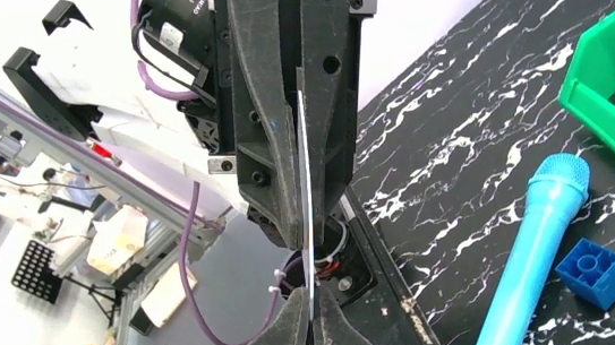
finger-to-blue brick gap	27 centimetres
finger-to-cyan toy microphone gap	31 centimetres
